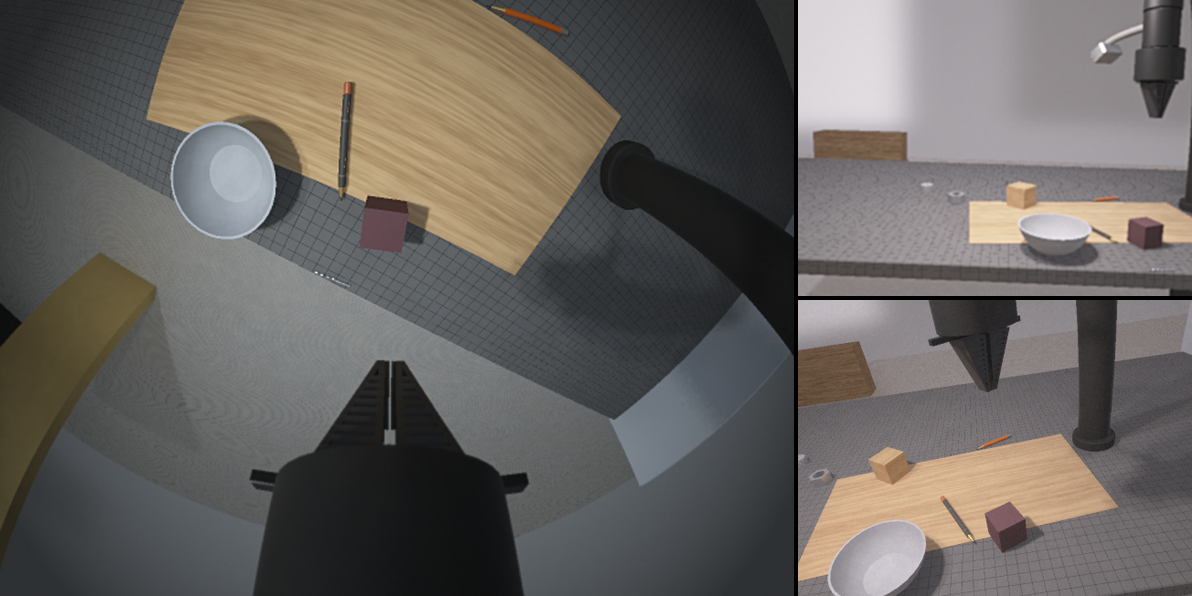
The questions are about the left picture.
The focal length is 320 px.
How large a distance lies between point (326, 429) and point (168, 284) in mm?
1193

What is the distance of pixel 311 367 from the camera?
58.44 inches

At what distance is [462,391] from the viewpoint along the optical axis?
161.1 cm

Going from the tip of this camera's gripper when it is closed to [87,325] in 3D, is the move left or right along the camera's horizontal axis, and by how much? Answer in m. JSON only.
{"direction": "left", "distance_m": 1.201}

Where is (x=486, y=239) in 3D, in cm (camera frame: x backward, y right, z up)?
(-38.0, 11.0, 7.2)

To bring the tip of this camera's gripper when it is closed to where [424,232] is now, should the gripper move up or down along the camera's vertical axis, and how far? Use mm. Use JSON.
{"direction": "up", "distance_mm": 115}

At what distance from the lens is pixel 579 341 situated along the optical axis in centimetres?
48.6

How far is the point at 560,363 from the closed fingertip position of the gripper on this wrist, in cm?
46.2

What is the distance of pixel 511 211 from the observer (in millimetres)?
359

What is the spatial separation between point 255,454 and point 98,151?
230.2 cm

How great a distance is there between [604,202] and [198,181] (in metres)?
0.503

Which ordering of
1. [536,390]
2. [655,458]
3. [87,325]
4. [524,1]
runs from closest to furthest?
[524,1], [655,458], [87,325], [536,390]

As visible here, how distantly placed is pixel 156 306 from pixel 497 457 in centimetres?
234.6

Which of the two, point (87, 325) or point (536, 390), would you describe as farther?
point (536, 390)

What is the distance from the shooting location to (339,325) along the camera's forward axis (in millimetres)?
1345

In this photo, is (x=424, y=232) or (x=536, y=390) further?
(x=536, y=390)

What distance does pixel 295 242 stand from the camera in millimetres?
378

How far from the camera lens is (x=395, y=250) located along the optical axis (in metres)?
0.338

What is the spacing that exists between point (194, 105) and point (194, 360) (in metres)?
1.573

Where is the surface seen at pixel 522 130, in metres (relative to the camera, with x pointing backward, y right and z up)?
(-0.305, 0.139, 0.184)

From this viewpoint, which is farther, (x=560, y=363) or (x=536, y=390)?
(x=536, y=390)

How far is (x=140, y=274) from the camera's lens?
3.834ft

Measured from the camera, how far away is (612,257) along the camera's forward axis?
395mm

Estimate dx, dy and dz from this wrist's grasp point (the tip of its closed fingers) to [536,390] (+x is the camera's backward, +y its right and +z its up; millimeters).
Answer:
(-1481, 783, -479)

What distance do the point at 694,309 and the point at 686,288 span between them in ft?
0.270

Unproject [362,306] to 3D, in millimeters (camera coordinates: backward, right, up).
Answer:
(-1290, -137, -32)

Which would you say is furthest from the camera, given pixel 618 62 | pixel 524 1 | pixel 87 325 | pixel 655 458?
pixel 87 325
